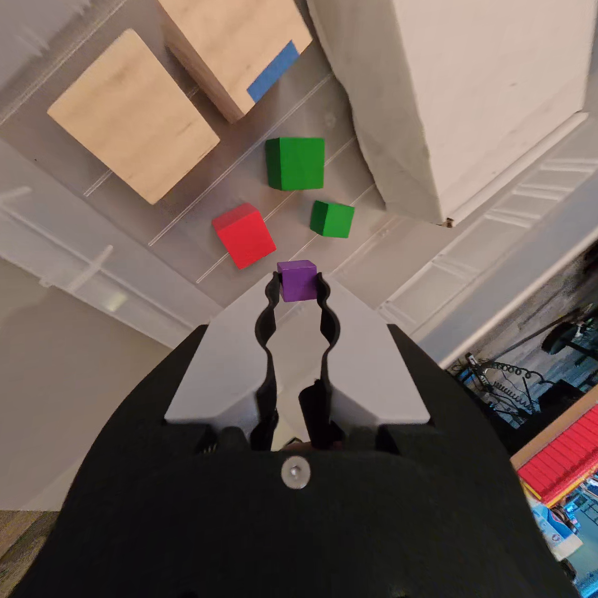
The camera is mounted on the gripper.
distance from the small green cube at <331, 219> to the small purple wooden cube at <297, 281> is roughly 5.1 centimeters
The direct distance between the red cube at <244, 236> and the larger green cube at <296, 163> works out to 4.6 centimeters.
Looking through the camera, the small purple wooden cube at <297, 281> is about 13.5 centimeters away.
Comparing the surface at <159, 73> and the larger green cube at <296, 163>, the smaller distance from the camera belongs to the surface at <159, 73>.
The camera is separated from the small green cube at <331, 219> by 15.8 centimeters.
